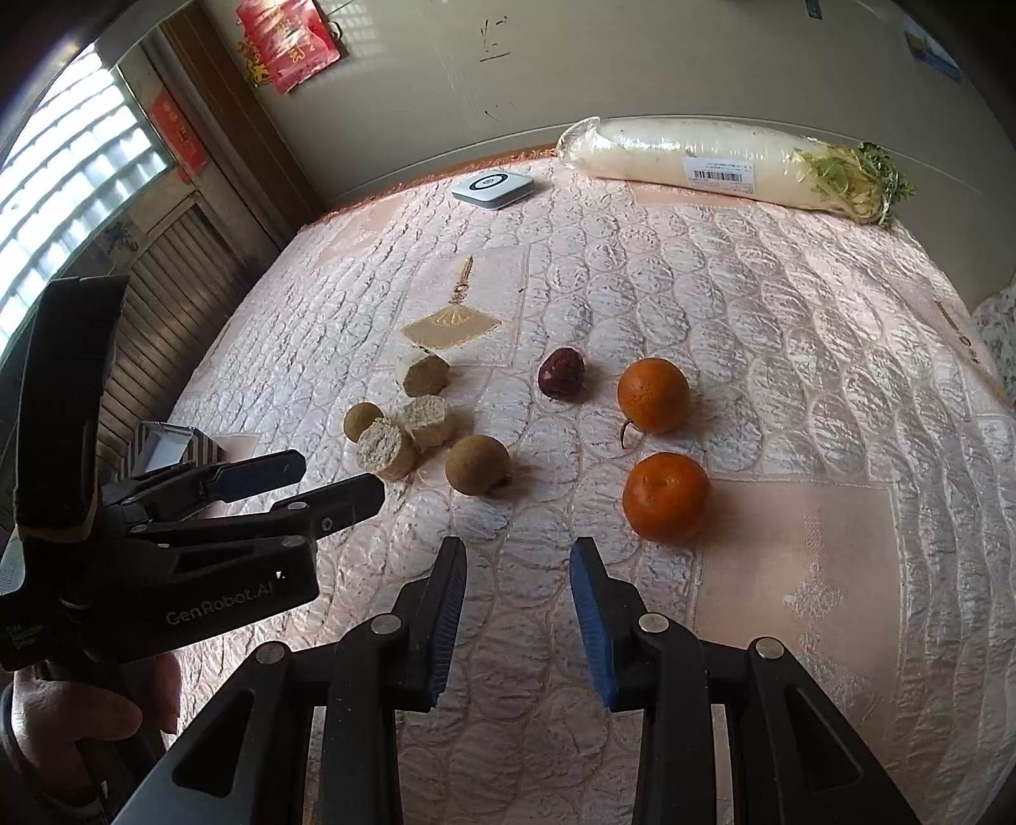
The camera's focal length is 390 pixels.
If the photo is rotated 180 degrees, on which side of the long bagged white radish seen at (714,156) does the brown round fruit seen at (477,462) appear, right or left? right
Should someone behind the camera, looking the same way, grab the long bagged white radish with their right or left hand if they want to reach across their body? left
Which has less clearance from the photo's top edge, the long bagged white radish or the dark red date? the long bagged white radish
